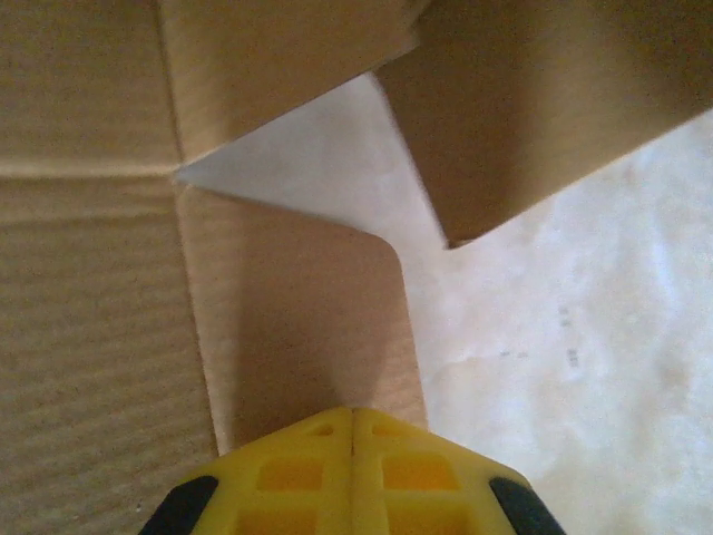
- The spot at pixel x=133, y=317 is how far from the camera? Answer in millimeters. Leave out the unit.
= 82
- What's the spatial distance between the box at x=100, y=334 and the spot at pixel x=36, y=240? Answer in millimeters. Leave out the unit.
= 20
- Depth estimate for the box at x=100, y=334, please. Answer in millimeters. Leave out the unit.
= 79
- From this vantage point, how far off is the spot at pixel x=556, y=359? Answer in millimeters. Leave out the unit.
= 142
